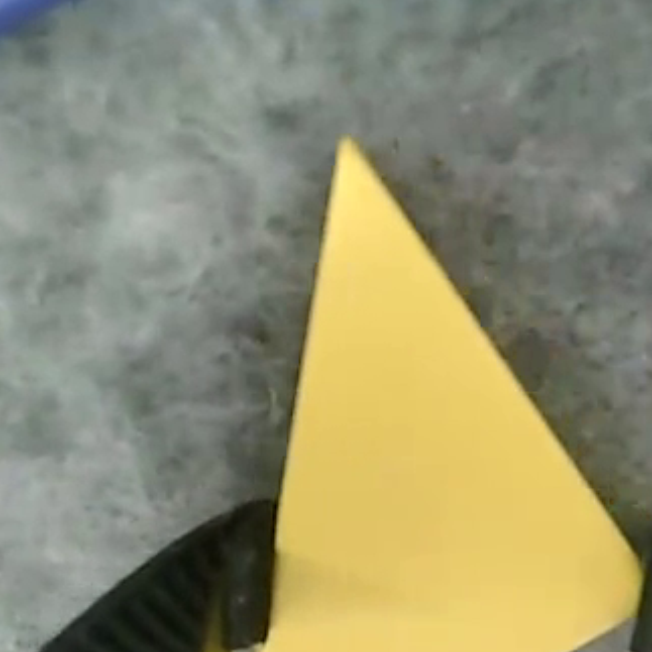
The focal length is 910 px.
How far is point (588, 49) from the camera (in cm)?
9.5
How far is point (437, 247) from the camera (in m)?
0.103
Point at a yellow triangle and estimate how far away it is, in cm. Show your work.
Position in the image: (453, 554)
Opposite edges: (283, 490), (626, 546)
Apparent size = √((626 - 283)² + (546 - 490)²) = 348 px
Real size ≈ 4.2 cm
Depth = focal length × real size / apparent size = 910 × 4.2 / 348 = 11.0 cm
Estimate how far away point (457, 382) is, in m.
0.103
